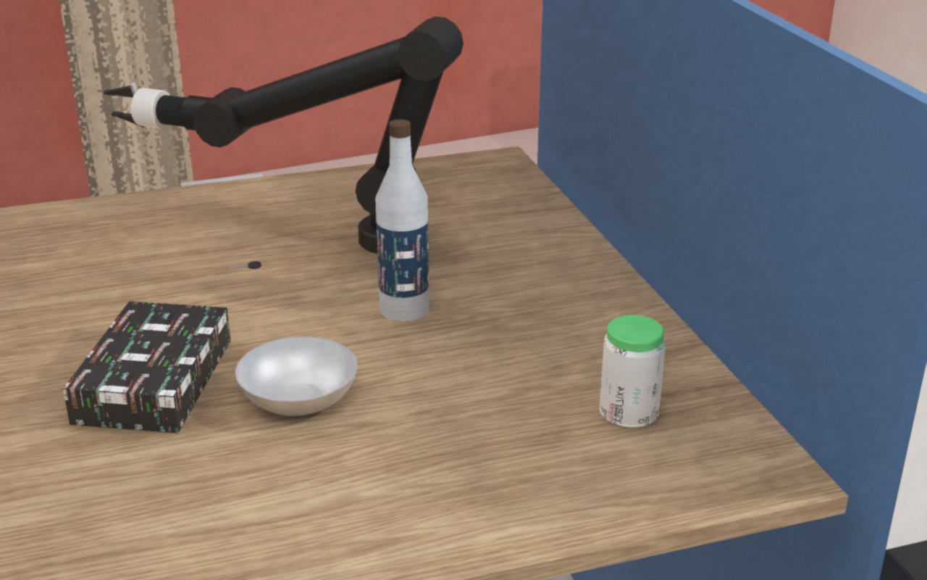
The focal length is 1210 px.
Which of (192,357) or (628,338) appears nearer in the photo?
(628,338)

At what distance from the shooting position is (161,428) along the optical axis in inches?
61.73

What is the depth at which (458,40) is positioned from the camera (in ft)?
6.15

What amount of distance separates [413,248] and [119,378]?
456 millimetres

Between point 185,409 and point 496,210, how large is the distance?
77.8 cm

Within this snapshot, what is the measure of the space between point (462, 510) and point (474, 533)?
0.04 m

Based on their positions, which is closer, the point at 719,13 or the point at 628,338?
the point at 628,338

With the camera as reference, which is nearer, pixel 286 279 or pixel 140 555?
pixel 140 555

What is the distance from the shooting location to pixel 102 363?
1609 millimetres

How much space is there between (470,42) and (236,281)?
2.97m

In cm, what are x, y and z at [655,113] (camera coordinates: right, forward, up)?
(30.4, 191.7, 27.9)

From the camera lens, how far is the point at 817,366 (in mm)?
1568

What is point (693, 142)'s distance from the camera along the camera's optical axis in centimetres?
180.9

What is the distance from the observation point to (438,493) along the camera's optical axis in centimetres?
146.2

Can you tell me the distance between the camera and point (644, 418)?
1570mm

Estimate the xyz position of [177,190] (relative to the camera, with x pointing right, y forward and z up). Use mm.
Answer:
(-529, 2244, 184)

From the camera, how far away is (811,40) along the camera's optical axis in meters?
1.48
